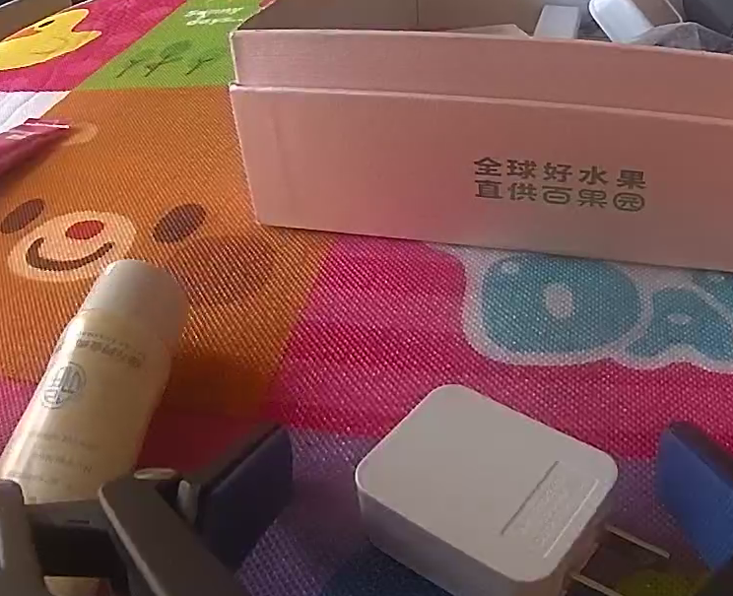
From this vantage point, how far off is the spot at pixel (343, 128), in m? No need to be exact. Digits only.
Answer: 0.21
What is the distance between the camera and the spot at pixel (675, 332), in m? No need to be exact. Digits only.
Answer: 0.19
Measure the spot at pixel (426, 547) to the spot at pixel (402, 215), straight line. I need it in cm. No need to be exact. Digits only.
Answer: 12
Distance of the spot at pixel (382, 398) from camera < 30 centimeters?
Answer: yes
